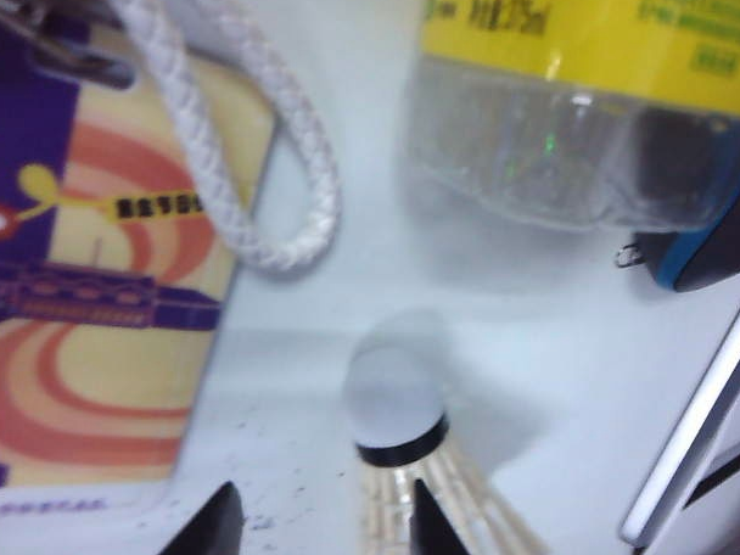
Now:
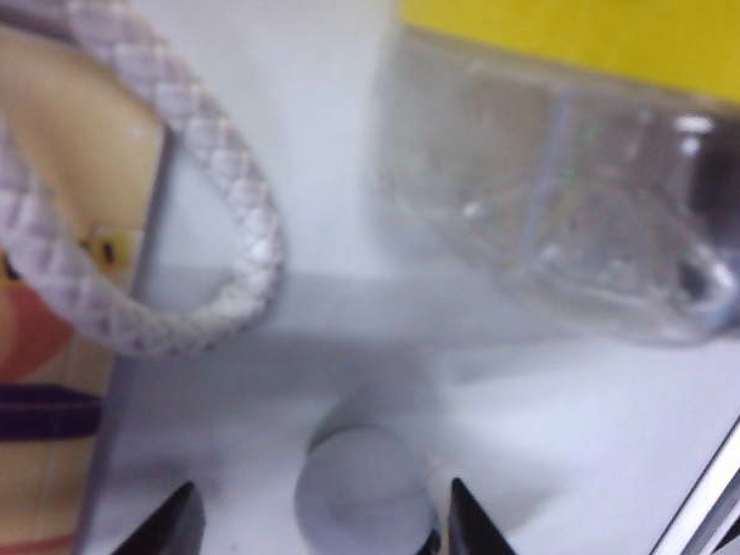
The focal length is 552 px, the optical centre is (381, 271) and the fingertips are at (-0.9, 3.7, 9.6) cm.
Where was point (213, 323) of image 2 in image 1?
[298, 249]
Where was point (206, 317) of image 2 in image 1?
[292, 245]
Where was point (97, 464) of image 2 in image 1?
[212, 354]
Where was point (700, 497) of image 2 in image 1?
[673, 450]
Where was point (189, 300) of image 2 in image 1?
[280, 235]
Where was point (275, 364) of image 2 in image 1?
[332, 292]
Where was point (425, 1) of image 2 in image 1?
[437, 37]
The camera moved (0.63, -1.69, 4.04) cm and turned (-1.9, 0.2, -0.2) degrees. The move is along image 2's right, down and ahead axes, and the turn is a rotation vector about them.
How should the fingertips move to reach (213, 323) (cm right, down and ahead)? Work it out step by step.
Match in image 1: (298, 249)
Lens distortion: small
Corrected for the turn = (298, 249) rotated by (1.9, -0.2, 0.2) degrees = (296, 230)
Parallax in y = 230 − 323 = -93 px
Pixels from centre = 230 − 271 = -41 px
Depth = (focal length × move down − pixels from centre × move ahead) / parallax = (552 × (-1.69) − (-41) × 4.04) / (-93) = (-932.88 − (-165.64)) / (-93) = -767.24 / (-93) = 8.2 cm
Right of the camera = (x − centre x) × depth / focal length = (213 − 381) × 8.2 / 552 = -2.5 cm
Down from the camera = (y − centre y) × depth / focal length = (323 − 271) × 8.2 / 552 = 0.8 cm
Offset = (right, down, depth) − fingertips = (-2.5, 0.8, 8.2) − (-0.9, 3.7, 9.6) = (-1.6, -2.9, -1.4) cm
Would closing now pinch that exact spot? no
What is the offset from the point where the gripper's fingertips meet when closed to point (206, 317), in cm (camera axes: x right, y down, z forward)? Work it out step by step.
Match in image 1: (292, 245)
Lens distortion: small
Corrected for the turn = (292, 245) rotated by (1.9, -0.2, 0.2) degrees = (290, 226)
Parallax in y = 226 − 317 = -91 px
Pixels from centre = 226 − 271 = -45 px
Depth = (focal length × move down − pixels from centre × move ahead) / parallax = (552 × (-1.69) − (-45) × 4.04) / (-91) = (-932.88 − (-181.8)) / (-91) = -751.08 / (-91) = 8.3 cm
Right of the camera = (x − centre x) × depth / focal length = (206 − 381) × 8.3 / 552 = -2.6 cm
Down from the camera = (y − centre y) × depth / focal length = (317 − 271) × 8.3 / 552 = 0.7 cm
Offset = (right, down, depth) − fingertips = (-2.6, 0.7, 8.3) − (-0.9, 3.7, 9.6) = (-1.7, -3.0, -1.3) cm
Would closing now pinch that exact spot? no
